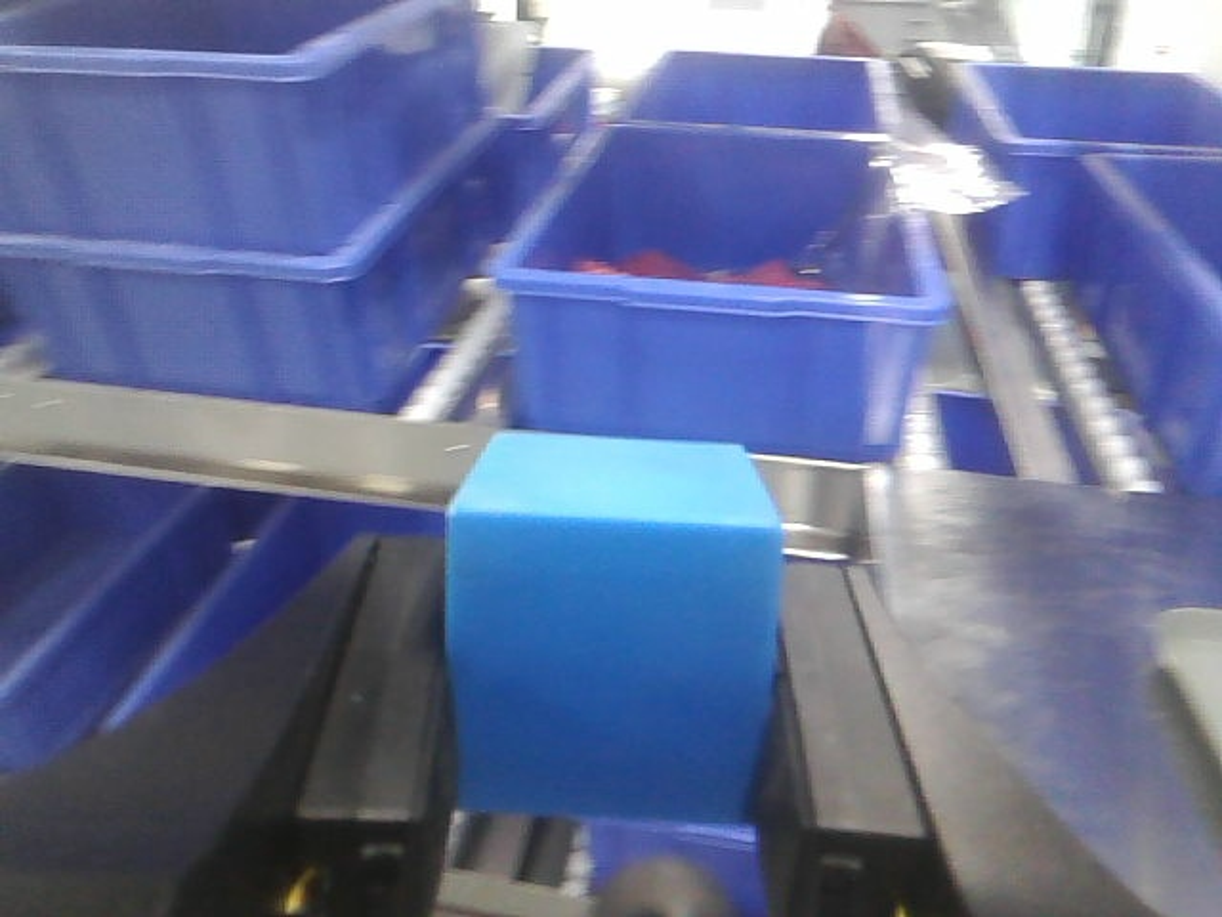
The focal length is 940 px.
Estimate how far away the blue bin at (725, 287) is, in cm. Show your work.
Real span ≈ 33.6 cm
Opposite edges: (499, 266), (948, 309)
Span in pixels = √((948 - 499)² + (309 - 266)²) = 451 px
Distance from the camera = focal length × real span / span in pixels = 940 × 33.6 / 451 = 70.0 cm
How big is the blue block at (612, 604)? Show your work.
Real span ≈ 4.5 cm
Opposite edges: (602, 814), (620, 440)
Span in pixels = √((620 - 602)² + (814 - 440)²) = 374 px
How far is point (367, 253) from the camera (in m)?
0.764
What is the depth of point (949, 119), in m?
1.277
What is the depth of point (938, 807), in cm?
7.8
